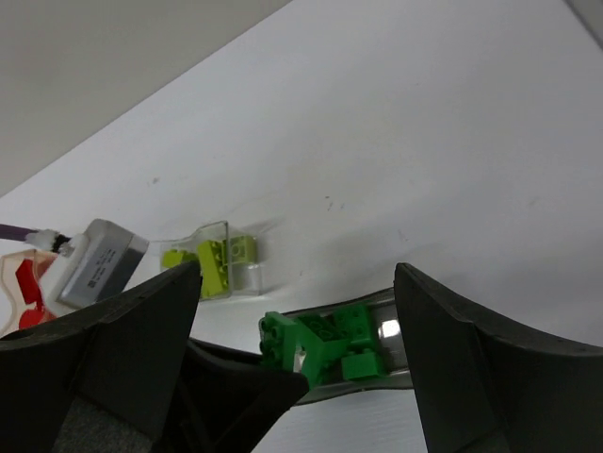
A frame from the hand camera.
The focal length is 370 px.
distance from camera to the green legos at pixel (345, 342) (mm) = 341
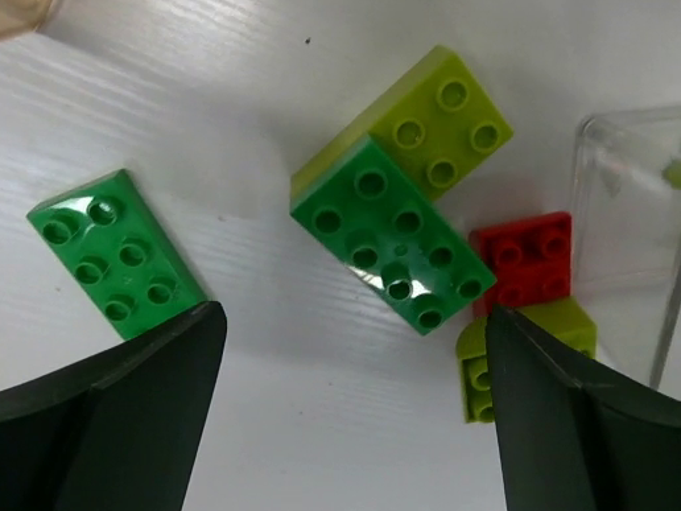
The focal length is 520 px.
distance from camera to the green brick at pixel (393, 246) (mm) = 154
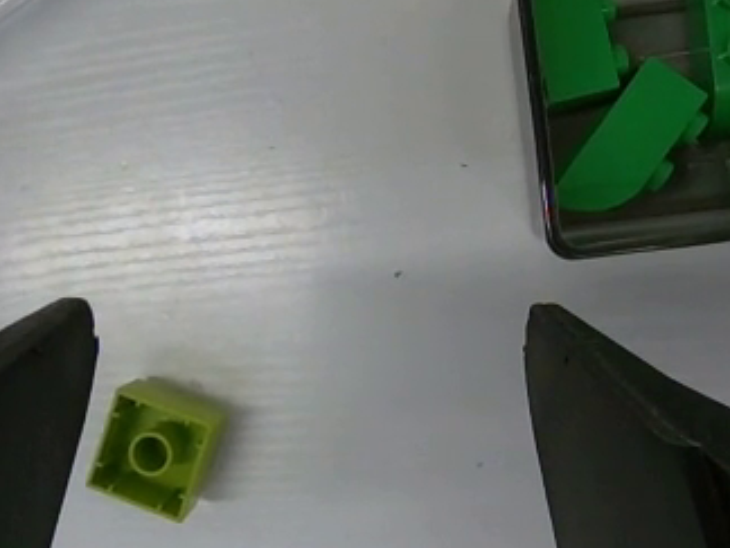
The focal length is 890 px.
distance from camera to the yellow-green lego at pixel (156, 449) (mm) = 277
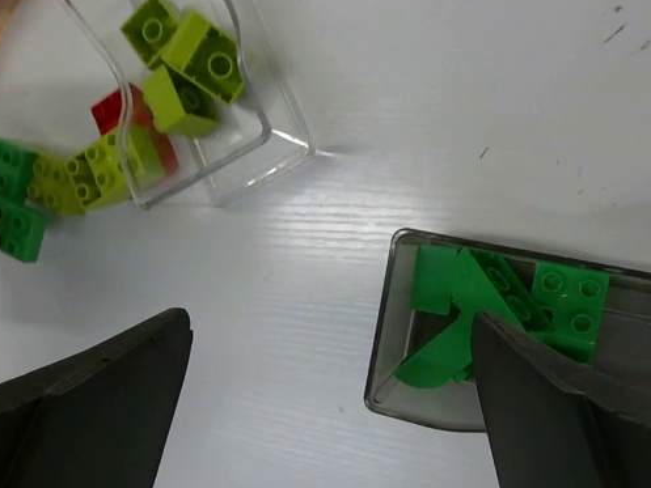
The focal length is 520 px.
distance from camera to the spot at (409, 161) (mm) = 275
